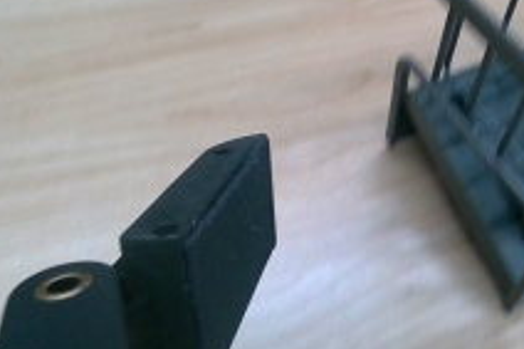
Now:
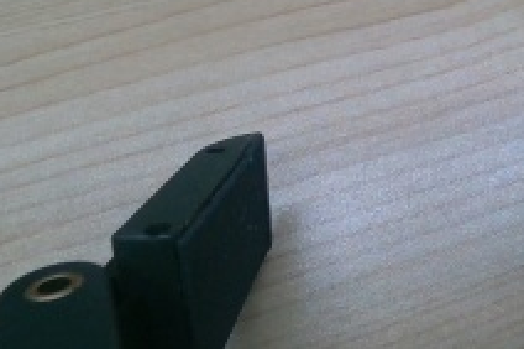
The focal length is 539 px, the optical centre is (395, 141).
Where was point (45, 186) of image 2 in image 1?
out of view
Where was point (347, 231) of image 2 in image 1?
out of view
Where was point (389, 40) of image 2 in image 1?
out of view
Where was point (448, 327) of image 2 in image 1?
out of view
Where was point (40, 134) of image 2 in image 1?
out of view
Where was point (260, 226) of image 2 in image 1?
on the gripper
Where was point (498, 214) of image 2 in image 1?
out of view
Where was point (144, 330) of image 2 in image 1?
on the gripper
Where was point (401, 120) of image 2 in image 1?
out of view
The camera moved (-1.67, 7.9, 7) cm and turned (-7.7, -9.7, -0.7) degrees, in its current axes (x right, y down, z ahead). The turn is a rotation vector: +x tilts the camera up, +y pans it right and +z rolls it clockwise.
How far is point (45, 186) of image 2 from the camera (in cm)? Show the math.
Match in image 1: out of view, so can't triangulate
Estimated depth ≈ 11.5 cm
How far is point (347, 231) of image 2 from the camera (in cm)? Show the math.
Match in image 1: out of view, so can't triangulate
Estimated depth ≈ 11.1 cm
